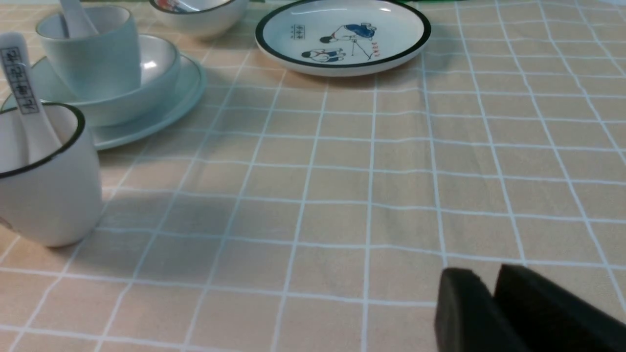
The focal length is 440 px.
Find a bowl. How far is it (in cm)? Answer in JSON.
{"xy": [201, 18], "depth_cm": 47.7}
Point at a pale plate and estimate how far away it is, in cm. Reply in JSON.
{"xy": [331, 38], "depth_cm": 51.3}
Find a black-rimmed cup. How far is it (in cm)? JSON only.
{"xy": [96, 60], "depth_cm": 34.8}
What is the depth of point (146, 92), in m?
0.356
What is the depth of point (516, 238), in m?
0.294
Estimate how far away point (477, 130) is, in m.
0.383
